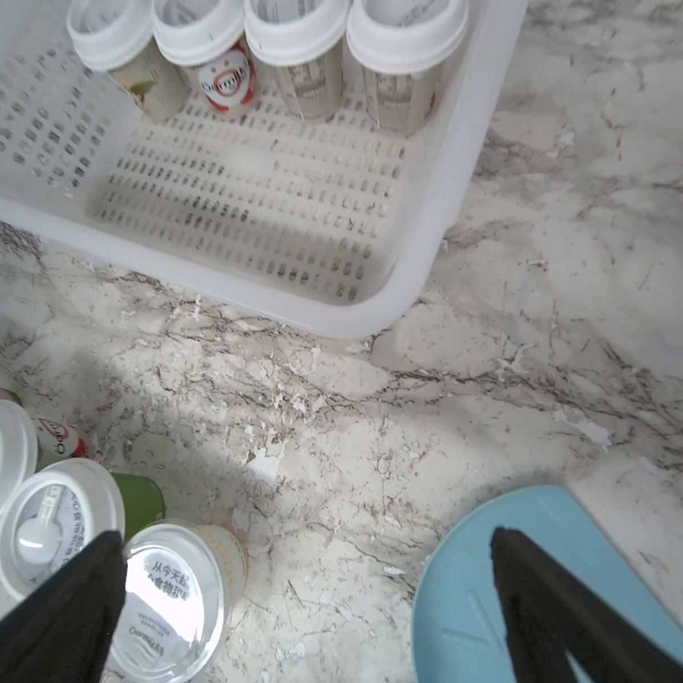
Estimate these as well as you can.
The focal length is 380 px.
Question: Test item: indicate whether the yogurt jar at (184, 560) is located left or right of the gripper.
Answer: left

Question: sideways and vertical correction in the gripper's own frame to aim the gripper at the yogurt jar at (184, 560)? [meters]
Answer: 0.061 left / 0.098 down

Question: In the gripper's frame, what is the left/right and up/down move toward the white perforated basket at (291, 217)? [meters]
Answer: 0.009 left / 0.033 up

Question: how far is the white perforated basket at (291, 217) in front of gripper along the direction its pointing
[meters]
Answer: 0.248

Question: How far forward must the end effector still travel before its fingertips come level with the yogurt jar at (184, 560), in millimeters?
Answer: 68

